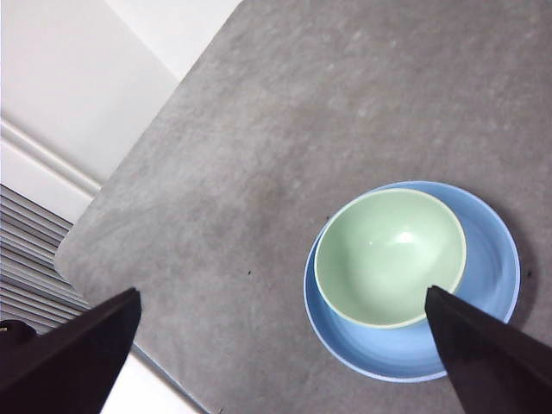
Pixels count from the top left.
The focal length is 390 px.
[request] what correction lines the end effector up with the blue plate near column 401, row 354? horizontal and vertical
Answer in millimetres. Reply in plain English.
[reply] The move is 106mm to the right and 179mm down.
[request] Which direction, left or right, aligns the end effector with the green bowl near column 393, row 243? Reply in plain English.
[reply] Right, judging by the image.
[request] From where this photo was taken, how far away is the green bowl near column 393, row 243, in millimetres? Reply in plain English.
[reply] 409mm, roughly.
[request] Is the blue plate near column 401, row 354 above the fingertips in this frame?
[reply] No.
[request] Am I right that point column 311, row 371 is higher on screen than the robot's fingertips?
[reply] No.
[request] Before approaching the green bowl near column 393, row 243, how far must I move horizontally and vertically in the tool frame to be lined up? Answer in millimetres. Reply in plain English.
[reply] In gripper coordinates, pointing the fingers straight at the green bowl near column 393, row 243 calls for a shift of 116mm to the right and 113mm down.
